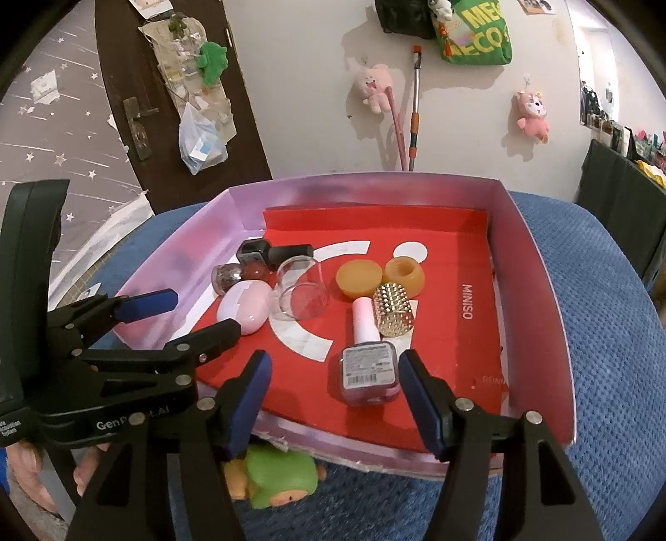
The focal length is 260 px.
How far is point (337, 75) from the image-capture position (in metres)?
0.901

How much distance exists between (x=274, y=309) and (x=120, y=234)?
72.3 centimetres

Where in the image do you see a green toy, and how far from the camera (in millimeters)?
(279, 478), 92 millimeters

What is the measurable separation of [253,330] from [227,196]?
0.195 m

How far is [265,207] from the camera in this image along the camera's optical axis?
0.981 ft

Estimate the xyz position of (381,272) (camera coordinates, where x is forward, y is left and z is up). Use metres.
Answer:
(0.204, -0.039, 0.013)

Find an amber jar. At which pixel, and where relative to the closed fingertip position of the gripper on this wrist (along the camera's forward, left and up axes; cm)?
(403,272), offset (7.4, -5.6, 5.0)

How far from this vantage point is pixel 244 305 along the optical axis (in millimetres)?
195

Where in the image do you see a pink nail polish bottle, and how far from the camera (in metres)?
[368, 362], 0.145 metres

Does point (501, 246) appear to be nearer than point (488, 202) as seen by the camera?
Yes

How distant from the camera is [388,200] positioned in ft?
0.801

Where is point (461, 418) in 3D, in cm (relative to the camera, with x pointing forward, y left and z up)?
(6.7, -4.1, -4.2)

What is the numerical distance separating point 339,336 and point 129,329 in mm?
199

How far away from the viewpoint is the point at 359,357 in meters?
0.149

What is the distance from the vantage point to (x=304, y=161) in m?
1.323

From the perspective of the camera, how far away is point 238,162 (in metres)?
1.133

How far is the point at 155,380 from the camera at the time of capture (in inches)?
3.17

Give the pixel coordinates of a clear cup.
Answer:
[301,293]

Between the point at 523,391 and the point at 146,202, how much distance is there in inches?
37.90

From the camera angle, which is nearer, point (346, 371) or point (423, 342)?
point (346, 371)

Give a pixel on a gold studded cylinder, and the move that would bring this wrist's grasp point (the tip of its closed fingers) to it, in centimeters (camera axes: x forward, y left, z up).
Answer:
[393,308], offset (4.0, -3.9, 2.4)

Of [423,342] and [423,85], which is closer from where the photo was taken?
[423,342]

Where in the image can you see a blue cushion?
(603, 333)
